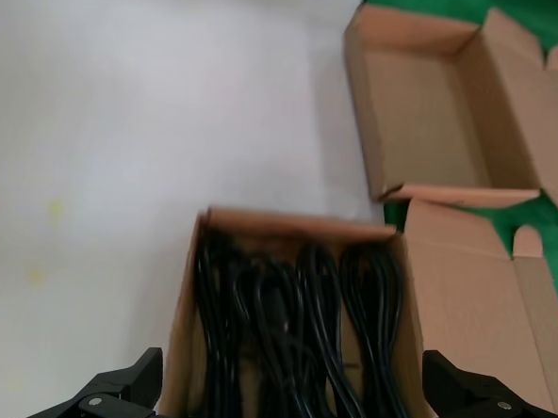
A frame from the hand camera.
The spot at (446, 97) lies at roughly 499 mm from the camera.
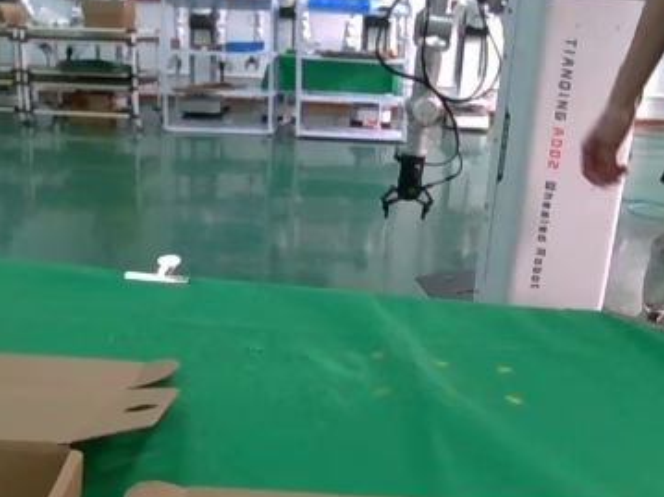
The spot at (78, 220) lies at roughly 3474 mm from the camera.
